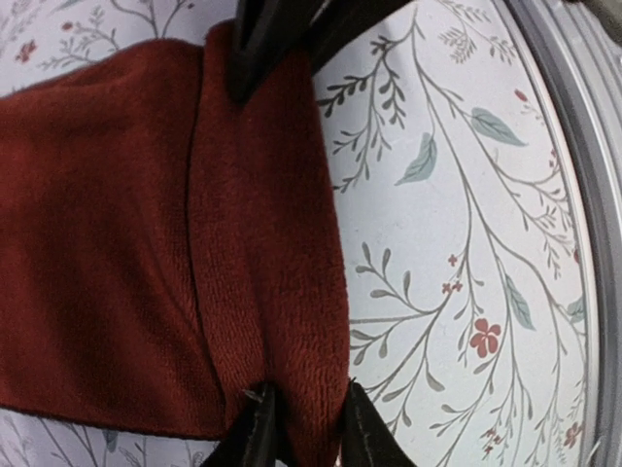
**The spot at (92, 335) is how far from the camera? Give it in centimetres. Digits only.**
10

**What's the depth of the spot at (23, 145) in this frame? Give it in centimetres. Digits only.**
10

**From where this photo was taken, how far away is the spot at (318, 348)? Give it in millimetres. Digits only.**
80

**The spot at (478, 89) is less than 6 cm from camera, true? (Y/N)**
N

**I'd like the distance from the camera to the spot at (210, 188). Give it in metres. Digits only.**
0.10

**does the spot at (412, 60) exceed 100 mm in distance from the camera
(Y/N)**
Y

